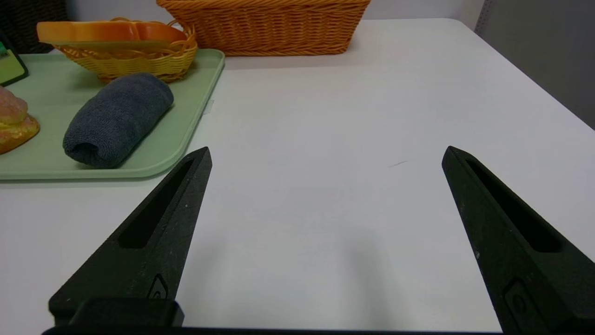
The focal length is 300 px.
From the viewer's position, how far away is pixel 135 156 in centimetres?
28.3

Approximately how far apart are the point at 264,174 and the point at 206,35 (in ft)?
0.90

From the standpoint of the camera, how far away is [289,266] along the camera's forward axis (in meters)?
0.20

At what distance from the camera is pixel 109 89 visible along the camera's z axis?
285 mm

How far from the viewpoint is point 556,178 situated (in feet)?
0.81

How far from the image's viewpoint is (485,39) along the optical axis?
0.62 meters

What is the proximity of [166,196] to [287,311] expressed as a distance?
0.384 feet

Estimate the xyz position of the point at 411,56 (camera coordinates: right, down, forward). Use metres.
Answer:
(0.163, -0.166, 0.440)

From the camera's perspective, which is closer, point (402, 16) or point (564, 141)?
point (564, 141)

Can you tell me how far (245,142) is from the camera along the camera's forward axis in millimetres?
296

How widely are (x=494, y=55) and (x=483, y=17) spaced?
213 millimetres

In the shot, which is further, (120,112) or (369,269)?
(120,112)

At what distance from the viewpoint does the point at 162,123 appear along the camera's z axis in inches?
12.66

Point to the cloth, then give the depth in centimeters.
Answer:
[115, 119], 25.7 centimeters

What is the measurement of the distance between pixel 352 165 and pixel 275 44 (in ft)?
0.85

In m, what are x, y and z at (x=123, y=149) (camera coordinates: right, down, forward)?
(-0.155, -0.018, 0.264)

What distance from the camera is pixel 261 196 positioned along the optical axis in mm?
242

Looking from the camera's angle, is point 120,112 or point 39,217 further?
point 120,112
